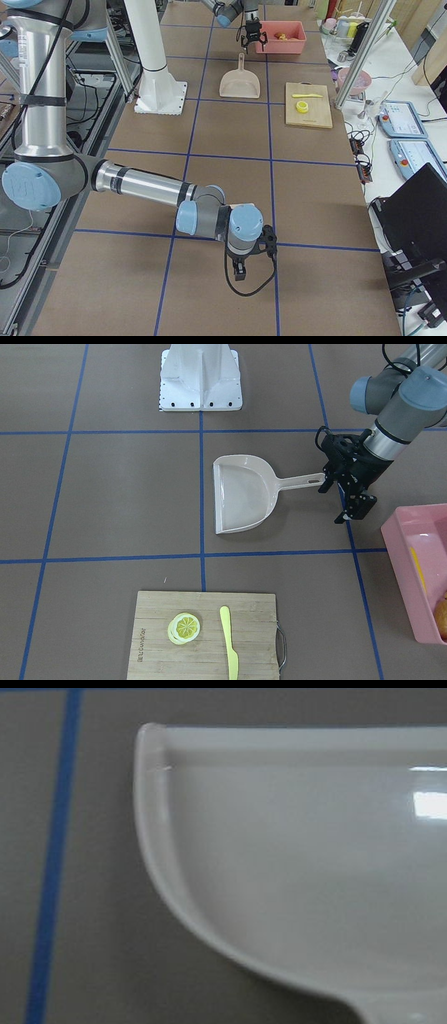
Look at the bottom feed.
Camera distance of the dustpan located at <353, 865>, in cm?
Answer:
31.1 centimetres
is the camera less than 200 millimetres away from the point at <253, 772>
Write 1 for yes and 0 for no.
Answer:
0
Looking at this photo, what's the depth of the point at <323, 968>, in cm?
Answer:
29.1 centimetres
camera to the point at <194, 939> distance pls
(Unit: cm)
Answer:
30.1 centimetres
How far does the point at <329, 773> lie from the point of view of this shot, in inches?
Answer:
13.0 inches
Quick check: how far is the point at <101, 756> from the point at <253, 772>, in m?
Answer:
0.091 metres
